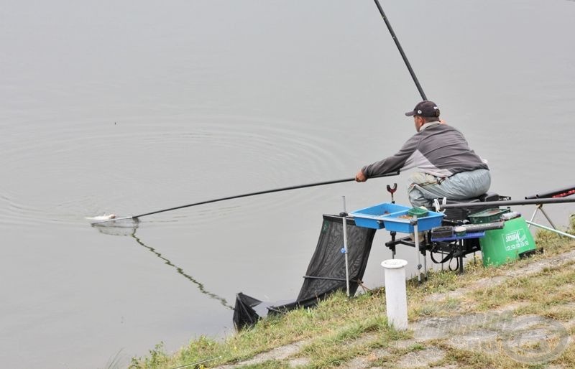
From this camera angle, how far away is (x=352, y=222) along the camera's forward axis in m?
12.5

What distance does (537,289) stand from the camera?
10.4m

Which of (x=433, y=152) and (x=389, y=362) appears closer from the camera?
(x=389, y=362)

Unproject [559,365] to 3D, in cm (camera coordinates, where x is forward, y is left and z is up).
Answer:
(820, -130, -86)

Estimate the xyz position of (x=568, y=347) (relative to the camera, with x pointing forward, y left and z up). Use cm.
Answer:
(850, -139, -80)

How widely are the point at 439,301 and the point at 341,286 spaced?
202 cm

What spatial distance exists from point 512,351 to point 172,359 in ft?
9.85

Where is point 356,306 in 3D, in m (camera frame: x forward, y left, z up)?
(11.54, -0.46, -0.82)

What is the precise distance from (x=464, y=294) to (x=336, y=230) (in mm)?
2146

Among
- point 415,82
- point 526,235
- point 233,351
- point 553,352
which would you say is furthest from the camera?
point 415,82

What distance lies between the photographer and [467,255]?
14.9 meters

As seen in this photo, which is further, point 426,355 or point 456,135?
point 456,135

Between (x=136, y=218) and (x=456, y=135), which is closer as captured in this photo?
(x=456, y=135)

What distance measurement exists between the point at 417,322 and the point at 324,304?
2.39 metres

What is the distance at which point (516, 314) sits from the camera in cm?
972

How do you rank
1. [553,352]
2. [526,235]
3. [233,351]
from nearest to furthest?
1. [553,352]
2. [233,351]
3. [526,235]

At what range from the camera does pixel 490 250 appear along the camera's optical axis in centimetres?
1237

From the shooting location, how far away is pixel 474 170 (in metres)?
12.7

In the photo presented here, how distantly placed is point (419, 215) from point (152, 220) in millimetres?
6788

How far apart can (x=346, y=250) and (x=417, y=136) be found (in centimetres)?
117

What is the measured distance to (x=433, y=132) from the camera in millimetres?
12945

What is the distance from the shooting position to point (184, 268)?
15.8 metres

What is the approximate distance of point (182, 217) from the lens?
18266 mm
